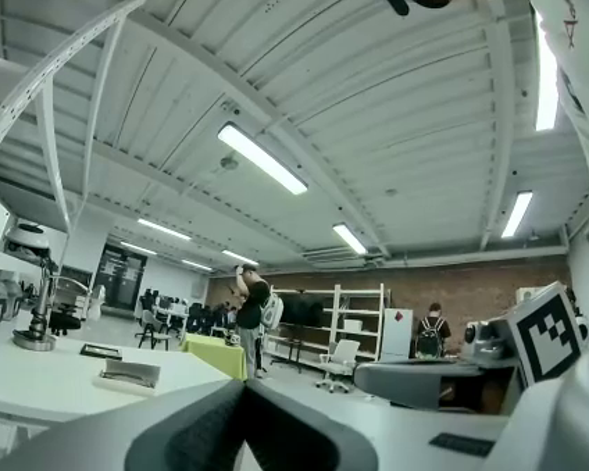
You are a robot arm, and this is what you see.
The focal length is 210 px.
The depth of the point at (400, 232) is 405.9 cm.
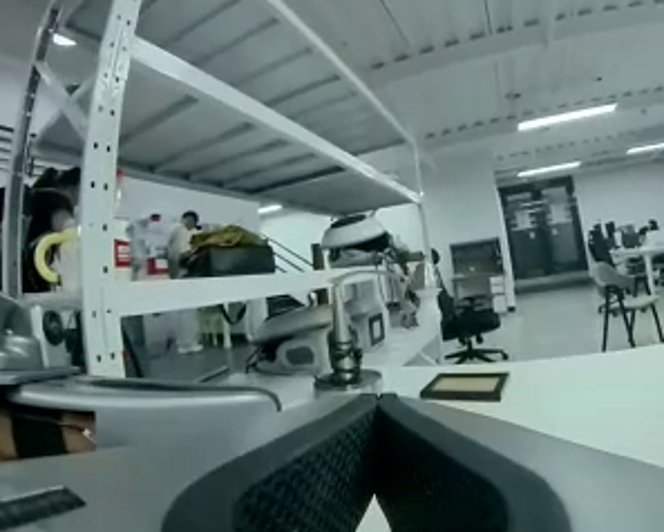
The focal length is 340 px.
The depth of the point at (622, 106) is 304.6 cm.
